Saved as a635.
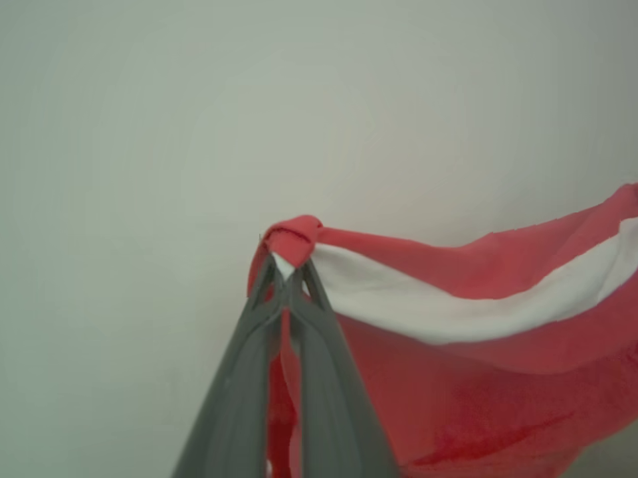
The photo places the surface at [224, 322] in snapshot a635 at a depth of 31.1 cm.
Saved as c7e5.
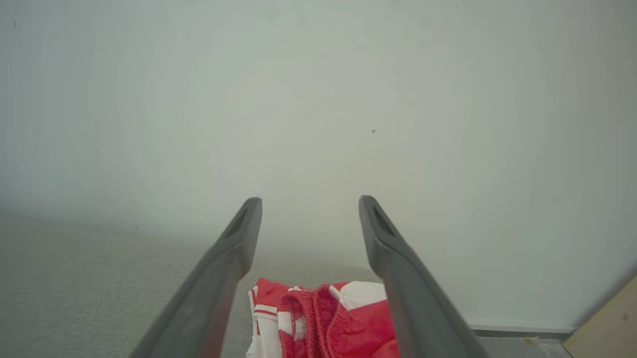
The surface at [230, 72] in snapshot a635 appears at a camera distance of 29.9 cm.
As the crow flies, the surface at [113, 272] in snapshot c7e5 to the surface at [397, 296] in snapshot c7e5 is 35.5 cm.
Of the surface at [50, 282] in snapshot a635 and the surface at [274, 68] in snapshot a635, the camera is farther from the surface at [274, 68] in snapshot a635.
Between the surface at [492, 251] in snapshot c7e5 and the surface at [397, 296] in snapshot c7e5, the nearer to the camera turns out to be the surface at [397, 296] in snapshot c7e5.
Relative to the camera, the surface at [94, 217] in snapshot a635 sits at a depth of 21.7 cm.
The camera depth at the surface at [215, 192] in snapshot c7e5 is 48.2 cm.
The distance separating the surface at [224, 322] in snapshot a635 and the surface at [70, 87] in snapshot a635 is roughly 25.0 cm.
